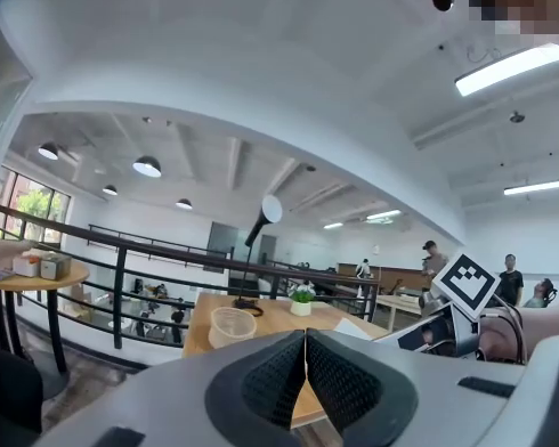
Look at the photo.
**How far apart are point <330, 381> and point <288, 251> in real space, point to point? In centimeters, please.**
661.4 cm.

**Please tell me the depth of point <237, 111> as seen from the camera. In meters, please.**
1.556 m.

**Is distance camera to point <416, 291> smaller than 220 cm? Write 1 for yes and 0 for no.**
0

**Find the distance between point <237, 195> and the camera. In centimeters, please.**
660.9 cm.

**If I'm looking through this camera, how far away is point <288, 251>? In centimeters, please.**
659.6 cm.

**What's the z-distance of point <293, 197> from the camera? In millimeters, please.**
6280 mm.

